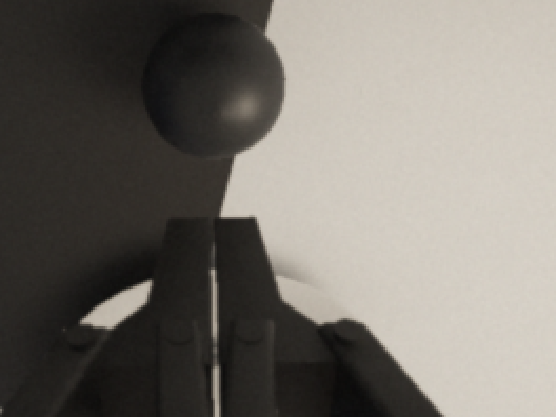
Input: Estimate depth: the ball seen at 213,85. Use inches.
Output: roughly 6.7 inches
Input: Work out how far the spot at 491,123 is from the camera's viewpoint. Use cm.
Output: roughly 27.3 centimeters
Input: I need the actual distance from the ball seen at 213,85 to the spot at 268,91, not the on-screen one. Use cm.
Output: roughly 2.3 centimeters
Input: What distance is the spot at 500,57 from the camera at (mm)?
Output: roughly 252 millimeters
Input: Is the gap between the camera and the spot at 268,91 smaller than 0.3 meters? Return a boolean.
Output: true
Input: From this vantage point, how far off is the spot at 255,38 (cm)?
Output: roughly 18.1 centimeters
